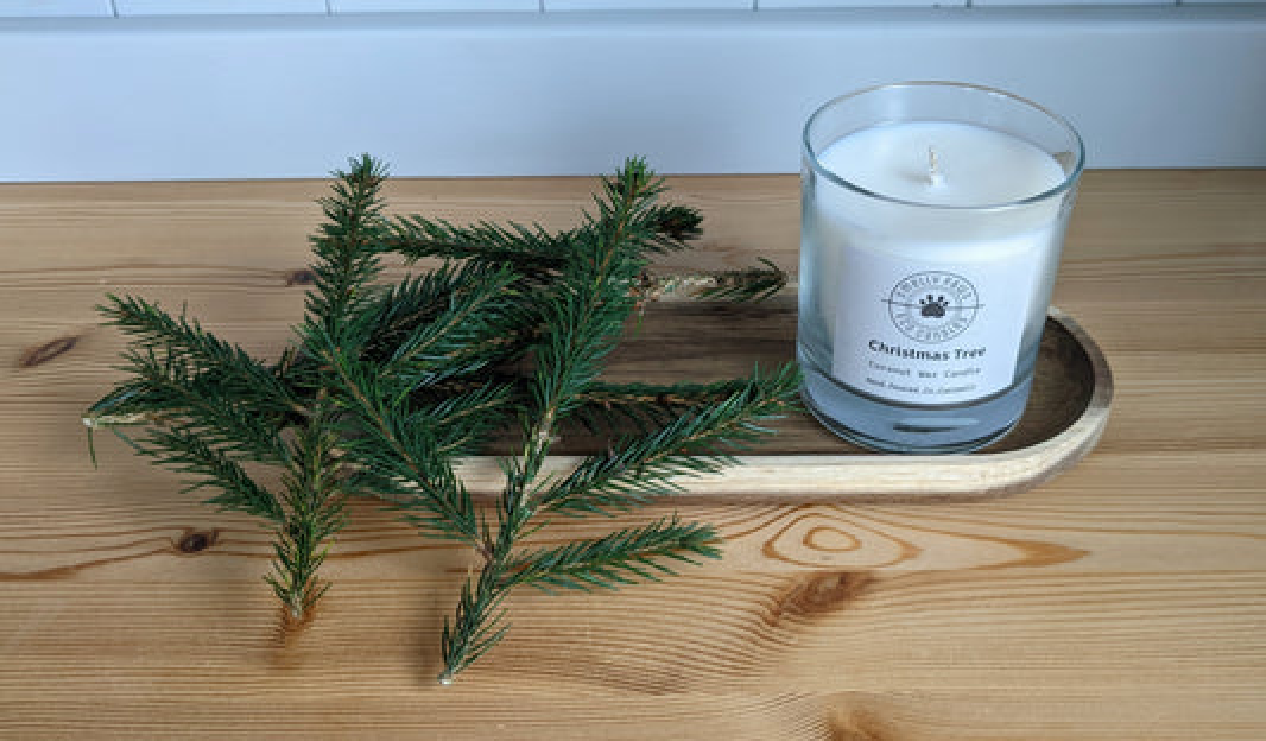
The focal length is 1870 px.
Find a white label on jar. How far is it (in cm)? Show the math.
Position in the image: (932, 326)
Opposite edges: (837, 340), (1027, 309)
Size in pixels = sqrt((1027 - 837)**2 + (340 - 309)**2) = 193 px
Actual size ~ 5.6 cm
Depth = focal length * actual size / size in pixels = 1870 * 5.6 / 193 = 54.3 cm
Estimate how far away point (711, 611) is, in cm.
54.1
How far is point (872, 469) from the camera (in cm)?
56.6
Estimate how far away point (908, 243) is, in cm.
53.1
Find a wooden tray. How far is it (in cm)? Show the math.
Position in the image: (834, 459)
Opposite edges: (469, 464), (1100, 431)
Size in pixels = sqrt((1100 - 469)**2 + (464 - 431)**2) = 632 px
Actual size ~ 19.8 cm
Depth = focal length * actual size / size in pixels = 1870 * 19.8 / 632 = 58.6 cm
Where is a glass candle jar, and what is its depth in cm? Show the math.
Position in the image: (929, 260)
Opposite edges: (896, 450), (958, 84)
Size in pixels = sqrt((958 - 896)**2 + (450 - 84)**2) = 371 px
Actual size ~ 10.9 cm
Depth = focal length * actual size / size in pixels = 1870 * 10.9 / 371 = 54.9 cm
